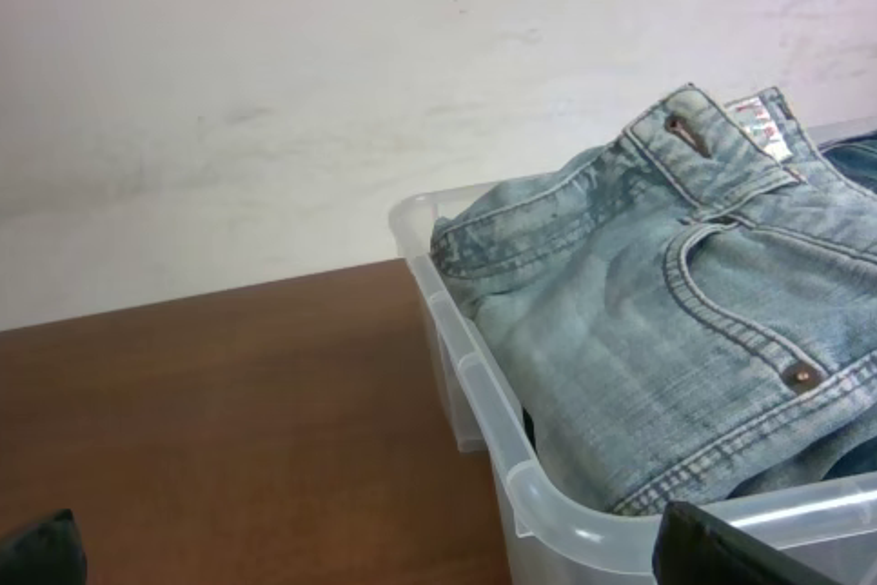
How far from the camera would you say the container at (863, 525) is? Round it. 13 centimeters
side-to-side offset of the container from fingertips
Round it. right: 11 centimeters
